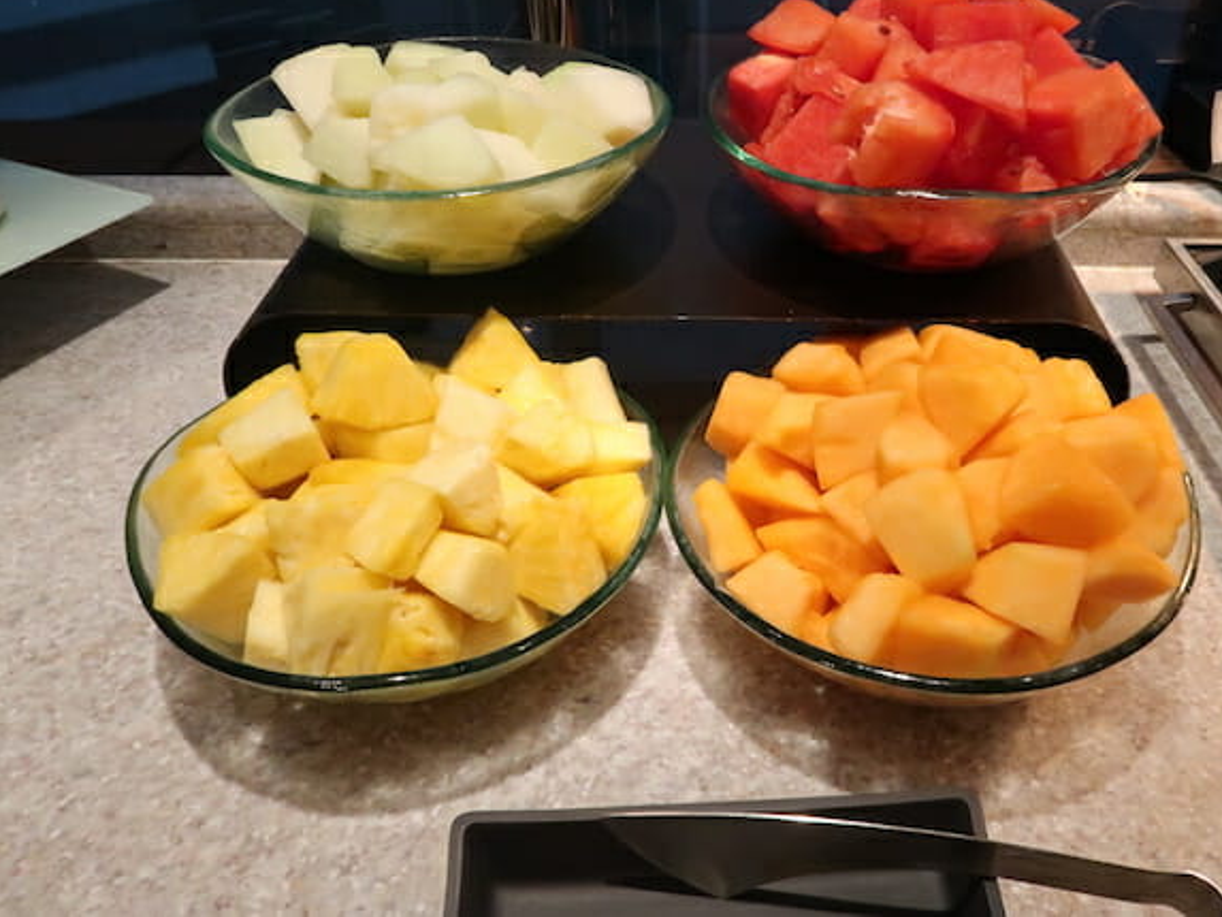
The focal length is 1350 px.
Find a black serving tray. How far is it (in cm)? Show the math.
Position in the image: (672, 295)
Edge pixels: (256, 308), (1082, 288)
Size in the image = √((1082 - 256)² + (308 - 288)²) = 826 px
Real size ≈ 52.7 cm
Depth = focal length × real size / size in the image = 1350 × 52.7 / 826 = 86.1 cm
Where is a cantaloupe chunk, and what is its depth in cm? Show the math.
Position in the image: (947, 638)
Edge pixels: (888, 638), (1011, 640)
Size in the image = √((1011 - 888)² + (640 - 638)²) = 123 px
Real size ≈ 5.8 cm
Depth = focal length × real size / size in the image = 1350 × 5.8 / 123 = 63.7 cm
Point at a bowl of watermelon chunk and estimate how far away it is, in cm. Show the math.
Position in the image: (930, 124)
Edge pixels: (709, 107), (1156, 137)
Size in the image = √((1156 - 709)² + (137 - 107)²) = 448 px
Real size ≈ 27.0 cm
Depth = focal length × real size / size in the image = 1350 × 27.0 / 448 = 81.4 cm
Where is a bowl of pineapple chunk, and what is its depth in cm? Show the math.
Position in the image: (395, 515)
Edge pixels: (131, 570), (660, 459)
Size in the image = √((660 - 131)² + (570 - 459)²) = 541 px
Real size ≈ 27.2 cm
Depth = focal length × real size / size in the image = 1350 × 27.2 / 541 = 67.9 cm
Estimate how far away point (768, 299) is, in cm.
85.3
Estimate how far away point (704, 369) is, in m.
0.890
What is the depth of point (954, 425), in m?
0.694
